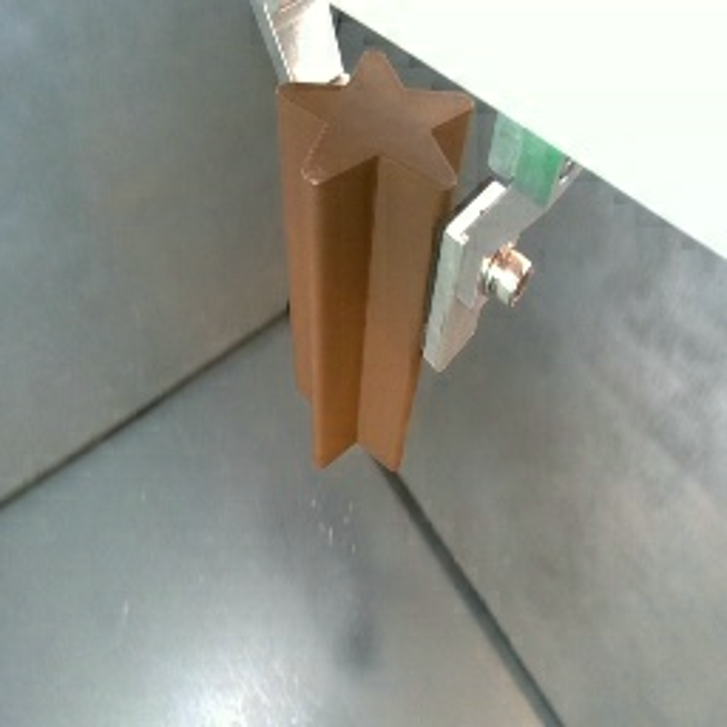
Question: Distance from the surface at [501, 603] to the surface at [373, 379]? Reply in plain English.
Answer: It's about 17.0 centimetres.

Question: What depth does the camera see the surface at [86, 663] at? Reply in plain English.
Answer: 25.0 centimetres or so.

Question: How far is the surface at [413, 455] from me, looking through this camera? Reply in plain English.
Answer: Depth: 29.6 centimetres.

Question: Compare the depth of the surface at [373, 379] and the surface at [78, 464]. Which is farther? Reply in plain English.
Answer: That's the surface at [78, 464].

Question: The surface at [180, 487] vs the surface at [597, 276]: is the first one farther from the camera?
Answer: Yes

